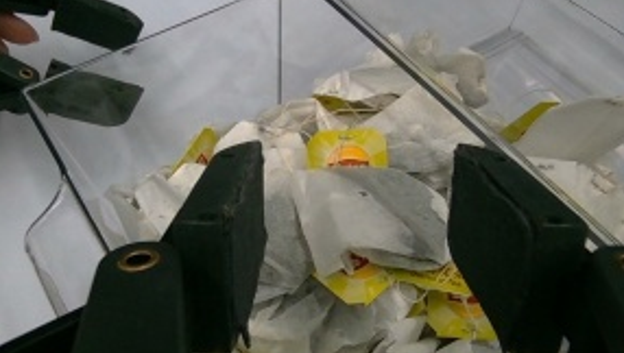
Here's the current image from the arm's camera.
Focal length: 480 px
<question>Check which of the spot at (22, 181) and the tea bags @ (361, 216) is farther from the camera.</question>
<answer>spot at (22, 181)</answer>
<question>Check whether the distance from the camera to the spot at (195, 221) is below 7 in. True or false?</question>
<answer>true</answer>
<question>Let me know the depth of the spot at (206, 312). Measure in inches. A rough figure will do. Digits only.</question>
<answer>3</answer>
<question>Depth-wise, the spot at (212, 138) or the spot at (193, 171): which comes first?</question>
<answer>spot at (193, 171)</answer>
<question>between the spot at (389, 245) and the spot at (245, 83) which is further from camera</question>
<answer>spot at (245, 83)</answer>
